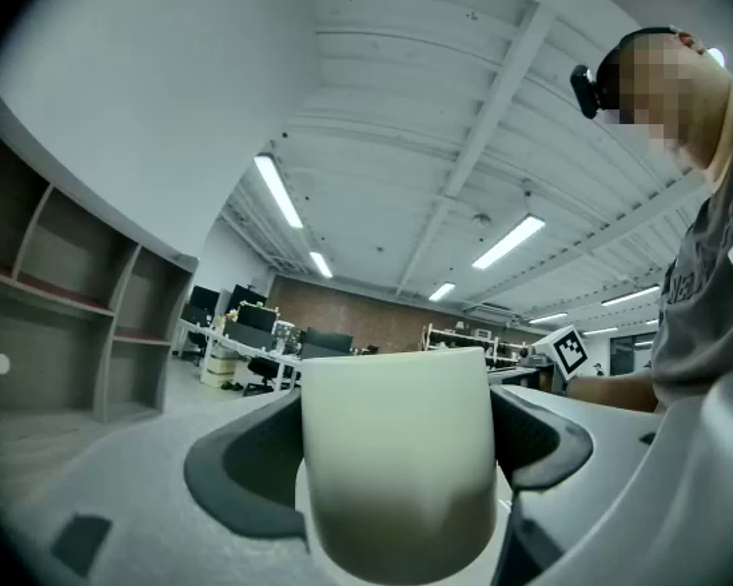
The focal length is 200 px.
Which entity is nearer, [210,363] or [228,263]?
[210,363]

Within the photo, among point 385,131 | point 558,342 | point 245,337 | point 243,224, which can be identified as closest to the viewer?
point 558,342

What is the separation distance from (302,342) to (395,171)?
264.4 centimetres

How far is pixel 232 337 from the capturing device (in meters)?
2.701

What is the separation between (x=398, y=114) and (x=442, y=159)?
0.577 m

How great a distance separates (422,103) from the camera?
1162 mm

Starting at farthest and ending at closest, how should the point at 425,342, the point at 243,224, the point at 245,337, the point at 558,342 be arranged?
1. the point at 425,342
2. the point at 243,224
3. the point at 245,337
4. the point at 558,342

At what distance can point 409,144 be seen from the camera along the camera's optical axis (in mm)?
1576

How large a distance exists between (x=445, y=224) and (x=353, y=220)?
1438mm

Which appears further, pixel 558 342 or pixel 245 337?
pixel 245 337

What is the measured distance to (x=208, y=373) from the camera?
2.591 meters

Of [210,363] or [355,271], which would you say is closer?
[210,363]

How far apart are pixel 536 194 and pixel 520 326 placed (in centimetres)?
482.2

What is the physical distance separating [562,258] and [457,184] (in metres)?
2.256

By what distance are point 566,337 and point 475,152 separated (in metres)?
1.646

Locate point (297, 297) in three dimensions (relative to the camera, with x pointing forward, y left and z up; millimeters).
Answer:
(5656, 1977, -117)

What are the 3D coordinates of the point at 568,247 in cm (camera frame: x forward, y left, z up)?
(200.3, -282.9, 64.4)

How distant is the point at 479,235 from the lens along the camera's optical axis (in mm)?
2570

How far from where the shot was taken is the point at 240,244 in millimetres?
4619

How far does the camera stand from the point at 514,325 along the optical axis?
488.3cm

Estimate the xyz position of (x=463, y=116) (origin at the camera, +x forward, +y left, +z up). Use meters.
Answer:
(1.151, -0.725, 1.390)

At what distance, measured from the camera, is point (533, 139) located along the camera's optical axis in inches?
42.08

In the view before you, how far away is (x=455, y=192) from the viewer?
5.597ft
